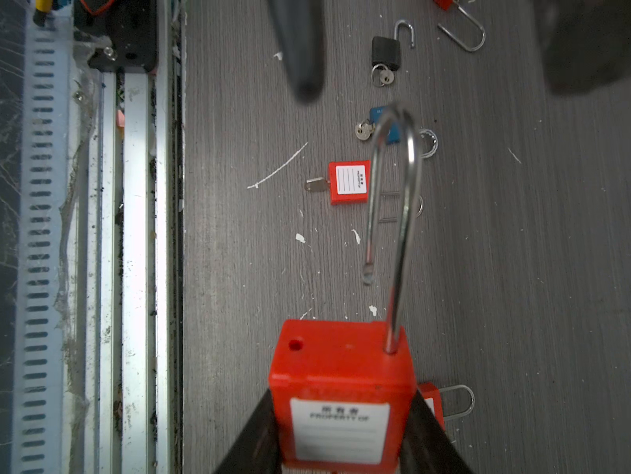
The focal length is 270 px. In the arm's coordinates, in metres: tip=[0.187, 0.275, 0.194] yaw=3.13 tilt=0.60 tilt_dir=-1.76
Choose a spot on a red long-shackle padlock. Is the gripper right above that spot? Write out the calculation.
Red long-shackle padlock: at (344, 360)
Where the gripper would land: (338, 391)
Offset right in the picture: about -0.001 m
Offset up in the picture: about 0.016 m
Picture right, in the arm's axes = (cos(yaw), sin(yaw)) = (cos(3.13), sin(3.13)) = (-1.000, 0.012)
Picture up, in the arm's axes = (-sin(yaw), cos(yaw)) = (-0.012, -1.000)
Move = offset right * picture right + offset up * picture up = -0.001 * (-1.000, 0.012) + 0.016 * (-0.012, -1.000) = (0.001, -0.016) m
New position = tip + move = (0.187, 0.275) + (0.001, -0.016) = (0.188, 0.259) m
Distance to move = sqrt(0.001^2 + (-0.016)^2) = 0.016 m
Lined up (within 0.02 m)? 0.016 < 0.02, so yes
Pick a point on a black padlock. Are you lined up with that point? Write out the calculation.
Black padlock: at (385, 51)
Where the gripper would land: (338, 391)
Offset right in the picture: about 0.073 m
Offset up in the picture: about 0.269 m
Picture right, in the arm's axes = (cos(yaw), sin(yaw)) = (cos(3.13), sin(3.13)) = (-1.000, 0.012)
Picture up, in the arm's axes = (-sin(yaw), cos(yaw)) = (-0.012, -1.000)
Move = offset right * picture right + offset up * picture up = 0.073 * (-1.000, 0.012) + 0.269 * (-0.012, -1.000) = (-0.076, -0.268) m
New position = tip + move = (0.187, 0.275) + (-0.076, -0.268) = (0.111, 0.007) m
Distance to move = sqrt((-0.076)^2 + (-0.268)^2) = 0.279 m
Lined up (within 0.02 m)? 0.279 >= 0.02, so no
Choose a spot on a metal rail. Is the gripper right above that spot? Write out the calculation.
Metal rail: at (139, 205)
Where the gripper would land: (338, 391)
Offset right in the picture: about -0.177 m
Offset up in the picture: about 0.103 m
Picture right, in the arm's axes = (cos(yaw), sin(yaw)) = (cos(3.13), sin(3.13)) = (-1.000, 0.012)
Picture up, in the arm's axes = (-sin(yaw), cos(yaw)) = (-0.012, -1.000)
Move = offset right * picture right + offset up * picture up = -0.177 * (-1.000, 0.012) + 0.103 * (-0.012, -1.000) = (0.176, -0.105) m
New position = tip + move = (0.187, 0.275) + (0.176, -0.105) = (0.363, 0.170) m
Distance to move = sqrt(0.176^2 + (-0.105)^2) = 0.205 m
Lined up (within 0.02 m)? 0.205 >= 0.02, so no
